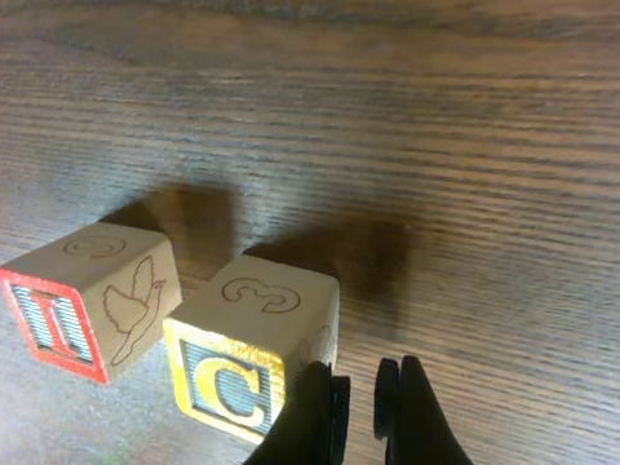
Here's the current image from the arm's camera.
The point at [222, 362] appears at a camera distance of 0.087 m.
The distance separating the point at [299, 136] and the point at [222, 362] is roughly 0.051 m.
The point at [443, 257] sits 0.091 m from the camera.
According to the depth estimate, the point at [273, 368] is 0.081 m from the camera.
